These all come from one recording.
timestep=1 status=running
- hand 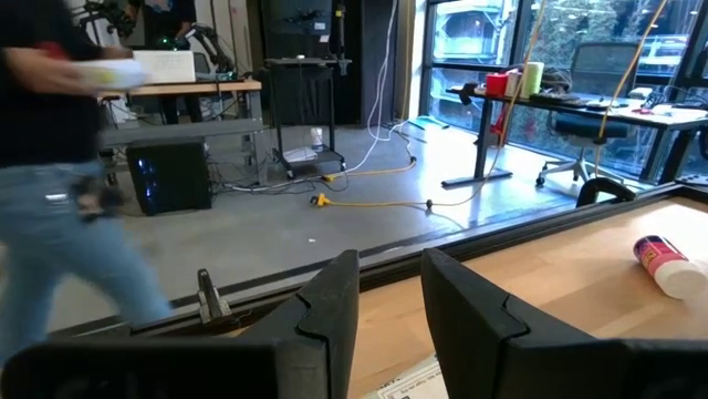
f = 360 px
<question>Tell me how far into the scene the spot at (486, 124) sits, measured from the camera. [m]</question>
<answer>Approximately 3.17 m</answer>
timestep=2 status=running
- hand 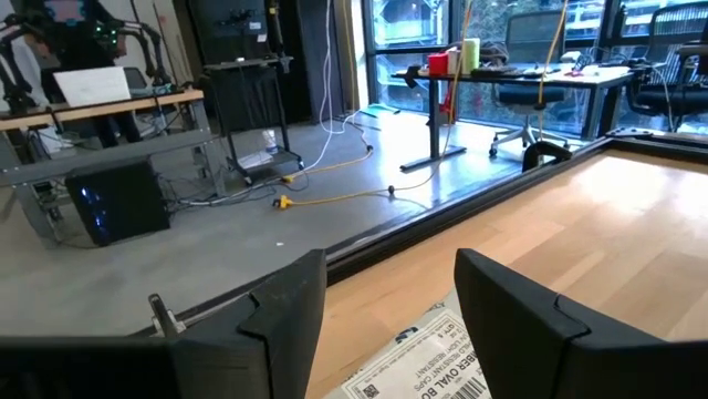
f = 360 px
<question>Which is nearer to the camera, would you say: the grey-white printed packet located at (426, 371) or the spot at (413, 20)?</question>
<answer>The grey-white printed packet located at (426, 371)</answer>
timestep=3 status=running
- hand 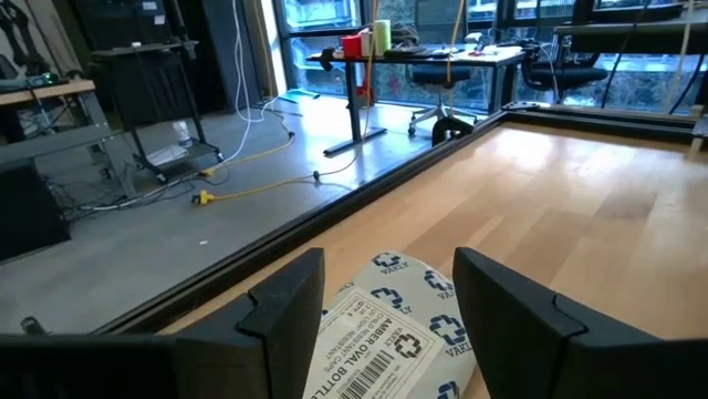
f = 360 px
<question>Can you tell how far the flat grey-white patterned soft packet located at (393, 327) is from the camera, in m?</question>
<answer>Approximately 0.25 m</answer>
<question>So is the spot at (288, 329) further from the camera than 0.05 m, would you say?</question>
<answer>Yes</answer>
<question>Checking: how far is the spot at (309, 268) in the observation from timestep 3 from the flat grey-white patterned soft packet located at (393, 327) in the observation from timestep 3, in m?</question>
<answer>Approximately 0.18 m</answer>
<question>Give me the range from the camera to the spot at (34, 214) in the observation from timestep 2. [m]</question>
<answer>Approximately 2.45 m</answer>
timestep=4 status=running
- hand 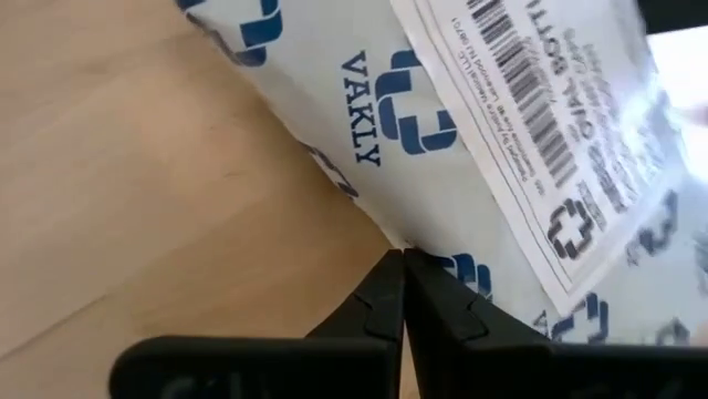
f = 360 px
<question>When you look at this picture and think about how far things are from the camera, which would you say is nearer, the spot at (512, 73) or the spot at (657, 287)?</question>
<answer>The spot at (512, 73)</answer>
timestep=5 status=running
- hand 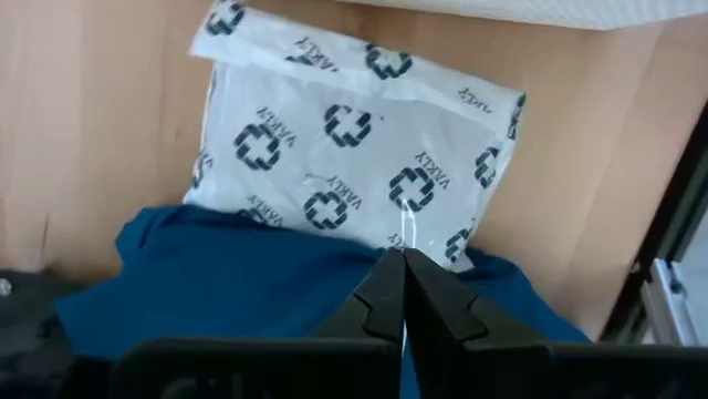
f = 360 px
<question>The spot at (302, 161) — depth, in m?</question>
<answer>Approximately 0.20 m</answer>
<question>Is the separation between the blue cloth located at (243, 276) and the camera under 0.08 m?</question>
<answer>No</answer>
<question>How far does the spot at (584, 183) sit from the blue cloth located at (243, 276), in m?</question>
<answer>Approximately 0.24 m</answer>
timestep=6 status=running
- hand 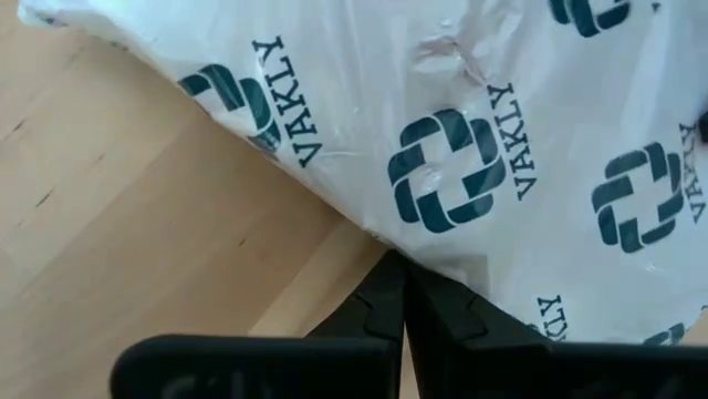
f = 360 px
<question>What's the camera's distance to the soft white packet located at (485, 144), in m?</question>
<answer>Approximately 0.09 m</answer>
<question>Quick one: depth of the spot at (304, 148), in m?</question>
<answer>Approximately 0.08 m</answer>
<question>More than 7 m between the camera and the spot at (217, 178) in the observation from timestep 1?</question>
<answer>No</answer>
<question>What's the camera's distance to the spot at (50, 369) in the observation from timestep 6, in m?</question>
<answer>Approximately 0.08 m</answer>
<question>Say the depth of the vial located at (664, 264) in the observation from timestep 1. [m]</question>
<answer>Approximately 0.40 m</answer>
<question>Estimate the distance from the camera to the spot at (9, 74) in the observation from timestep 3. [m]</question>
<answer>Approximately 2.25 m</answer>
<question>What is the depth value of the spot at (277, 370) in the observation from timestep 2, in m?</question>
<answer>Approximately 0.06 m</answer>
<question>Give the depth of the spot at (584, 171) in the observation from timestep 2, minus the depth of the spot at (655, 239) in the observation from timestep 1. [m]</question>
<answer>0.18 m</answer>
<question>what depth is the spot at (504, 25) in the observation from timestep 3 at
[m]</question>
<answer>Approximately 3.32 m</answer>
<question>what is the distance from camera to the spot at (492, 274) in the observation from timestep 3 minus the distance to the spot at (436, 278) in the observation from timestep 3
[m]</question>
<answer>Approximately -0.21 m</answer>
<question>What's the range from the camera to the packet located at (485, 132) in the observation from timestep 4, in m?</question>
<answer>Approximately 0.10 m</answer>
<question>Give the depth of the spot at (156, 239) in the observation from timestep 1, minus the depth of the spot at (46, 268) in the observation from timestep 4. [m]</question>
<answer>2.15 m</answer>
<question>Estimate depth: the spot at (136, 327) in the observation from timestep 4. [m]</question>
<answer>Approximately 0.10 m</answer>
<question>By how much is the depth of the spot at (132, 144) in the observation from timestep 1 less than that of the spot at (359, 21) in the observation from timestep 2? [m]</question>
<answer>2.42 m</answer>
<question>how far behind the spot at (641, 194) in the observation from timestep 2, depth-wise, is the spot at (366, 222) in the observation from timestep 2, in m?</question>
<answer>Approximately 1.93 m</answer>
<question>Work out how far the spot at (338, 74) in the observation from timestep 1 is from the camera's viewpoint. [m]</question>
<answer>Approximately 3.35 m</answer>
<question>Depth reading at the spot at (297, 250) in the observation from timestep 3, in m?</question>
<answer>Approximately 0.42 m</answer>
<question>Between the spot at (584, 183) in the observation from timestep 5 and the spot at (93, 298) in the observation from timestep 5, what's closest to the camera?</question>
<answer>The spot at (93, 298) in the observation from timestep 5</answer>
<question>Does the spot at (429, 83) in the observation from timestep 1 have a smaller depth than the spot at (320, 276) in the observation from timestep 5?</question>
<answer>No</answer>
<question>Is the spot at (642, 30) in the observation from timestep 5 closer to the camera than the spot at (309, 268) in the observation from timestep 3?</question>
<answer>No</answer>
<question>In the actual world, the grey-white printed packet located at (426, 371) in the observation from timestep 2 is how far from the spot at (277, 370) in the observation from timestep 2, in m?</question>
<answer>Approximately 0.19 m</answer>
